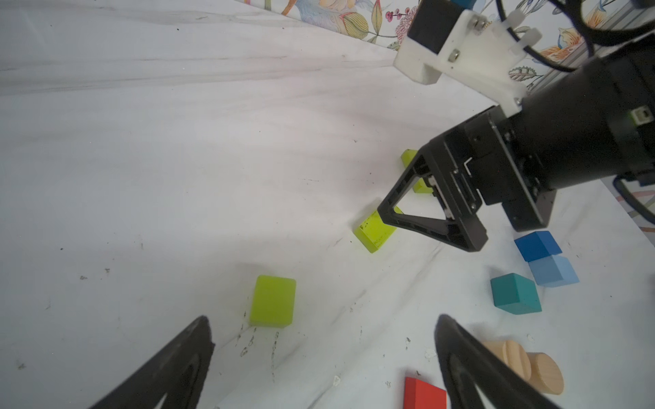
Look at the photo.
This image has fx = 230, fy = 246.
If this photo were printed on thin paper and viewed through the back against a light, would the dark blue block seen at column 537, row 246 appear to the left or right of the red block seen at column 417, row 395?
Left
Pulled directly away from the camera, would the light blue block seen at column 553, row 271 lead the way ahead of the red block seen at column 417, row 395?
Yes
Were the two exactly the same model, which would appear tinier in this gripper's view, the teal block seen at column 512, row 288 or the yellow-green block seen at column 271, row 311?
The teal block
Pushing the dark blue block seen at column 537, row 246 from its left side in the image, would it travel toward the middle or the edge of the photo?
The edge
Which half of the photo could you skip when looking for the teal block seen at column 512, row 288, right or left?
Left
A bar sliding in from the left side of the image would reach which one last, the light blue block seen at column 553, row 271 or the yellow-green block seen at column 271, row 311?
The light blue block
